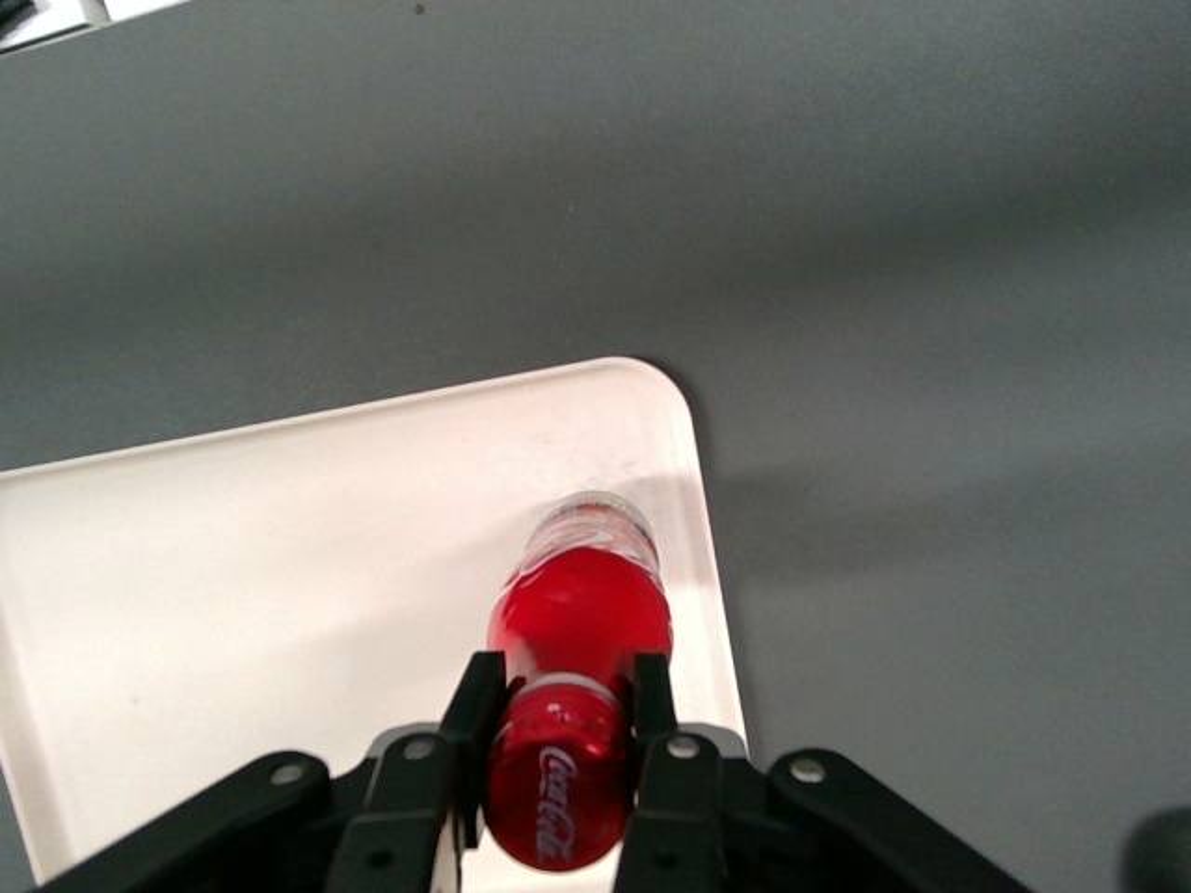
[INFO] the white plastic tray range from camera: 35.6 cm
